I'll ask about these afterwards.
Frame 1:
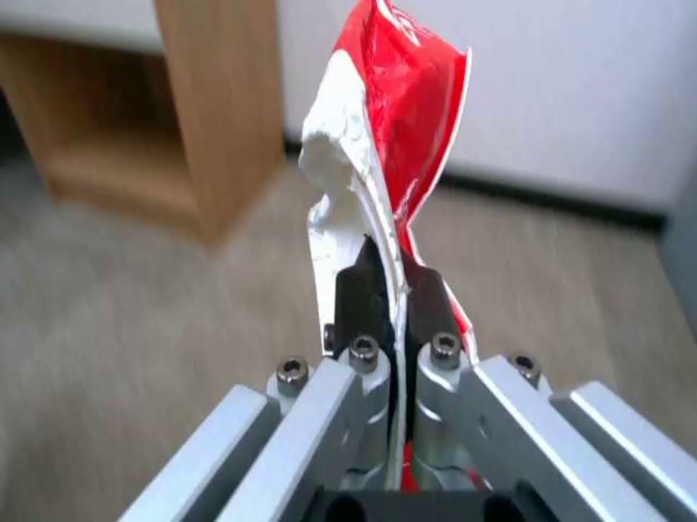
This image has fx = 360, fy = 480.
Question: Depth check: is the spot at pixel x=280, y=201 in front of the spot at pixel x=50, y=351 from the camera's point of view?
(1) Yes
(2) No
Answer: 2

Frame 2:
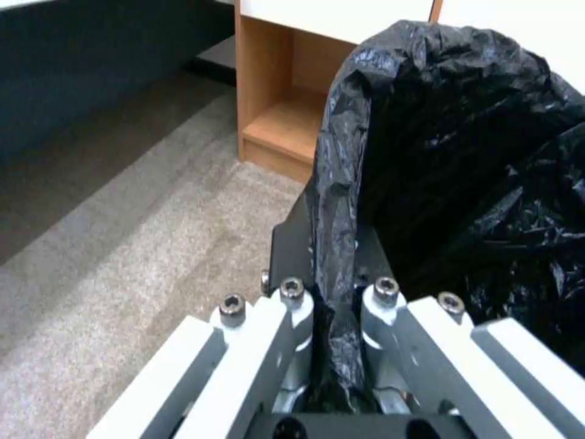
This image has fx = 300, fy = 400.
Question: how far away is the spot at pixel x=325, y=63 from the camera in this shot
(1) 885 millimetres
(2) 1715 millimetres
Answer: 1

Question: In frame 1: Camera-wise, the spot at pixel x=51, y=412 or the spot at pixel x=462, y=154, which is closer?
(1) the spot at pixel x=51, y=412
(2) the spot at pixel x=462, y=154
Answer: 1

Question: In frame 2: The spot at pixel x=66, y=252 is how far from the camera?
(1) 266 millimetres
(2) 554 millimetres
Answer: 2

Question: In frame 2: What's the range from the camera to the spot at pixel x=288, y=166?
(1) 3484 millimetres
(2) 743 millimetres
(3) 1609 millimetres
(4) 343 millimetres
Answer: 2

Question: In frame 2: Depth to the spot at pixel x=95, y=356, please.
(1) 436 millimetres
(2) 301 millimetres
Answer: 1

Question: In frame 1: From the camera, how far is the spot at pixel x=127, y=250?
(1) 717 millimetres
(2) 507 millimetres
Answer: 1

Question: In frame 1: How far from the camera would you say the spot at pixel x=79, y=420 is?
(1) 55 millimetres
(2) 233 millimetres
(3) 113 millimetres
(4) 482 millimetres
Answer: 4

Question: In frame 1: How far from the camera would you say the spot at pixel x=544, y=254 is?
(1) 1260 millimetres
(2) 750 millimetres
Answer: 2

